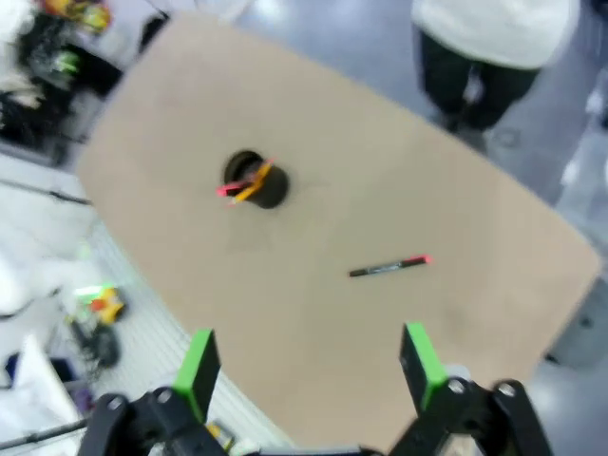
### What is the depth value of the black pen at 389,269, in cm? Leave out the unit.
53.8

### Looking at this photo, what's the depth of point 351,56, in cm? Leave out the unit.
161.5

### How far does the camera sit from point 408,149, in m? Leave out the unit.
0.554

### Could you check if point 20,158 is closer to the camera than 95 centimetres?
No.

